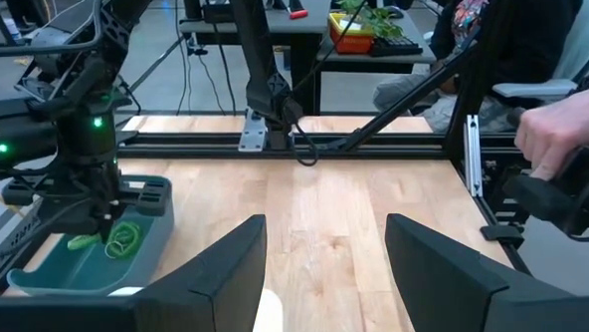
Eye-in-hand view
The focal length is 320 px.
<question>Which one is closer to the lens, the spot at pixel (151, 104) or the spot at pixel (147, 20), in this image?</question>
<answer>the spot at pixel (151, 104)</answer>
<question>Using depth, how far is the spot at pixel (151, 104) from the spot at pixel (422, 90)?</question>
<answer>8.6 feet</answer>
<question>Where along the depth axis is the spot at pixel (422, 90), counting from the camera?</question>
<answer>1.9 feet</answer>
